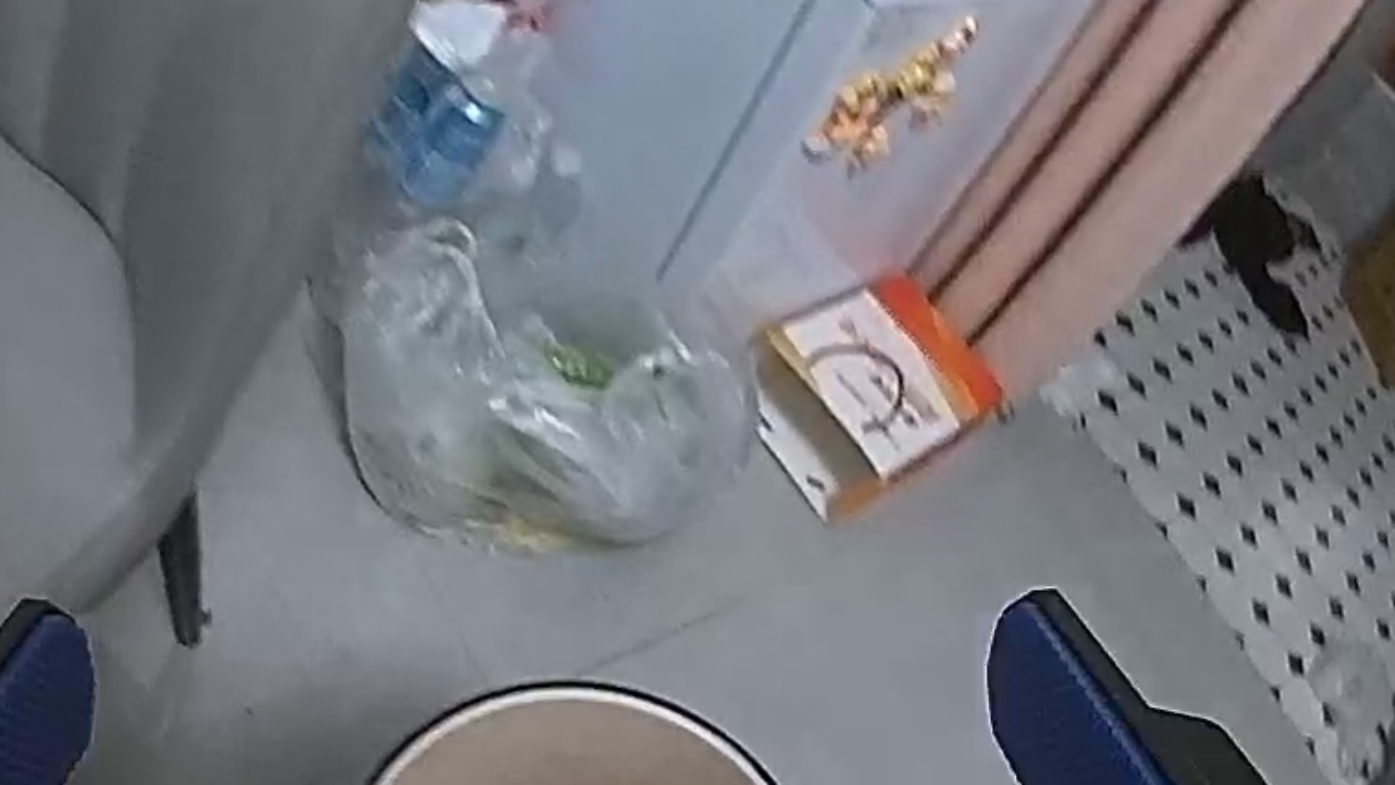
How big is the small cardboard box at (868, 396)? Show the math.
Actual span ≈ 21.6 cm
Edges: (806, 313), (922, 468)
Apparent span = √((922 - 806)² + (468 - 313)²) = 194 px
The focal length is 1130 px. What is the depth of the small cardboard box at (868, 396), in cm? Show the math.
Distance from the camera = focal length · actual span / apparent span = 1130 · 21.6 / 194 = 125.8 cm
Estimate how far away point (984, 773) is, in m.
1.04
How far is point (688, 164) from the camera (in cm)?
104.2
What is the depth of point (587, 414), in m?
0.94
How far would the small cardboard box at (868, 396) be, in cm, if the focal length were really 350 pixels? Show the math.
Distance from the camera = focal length · actual span / apparent span = 350 · 21.6 / 194 = 39.0 cm
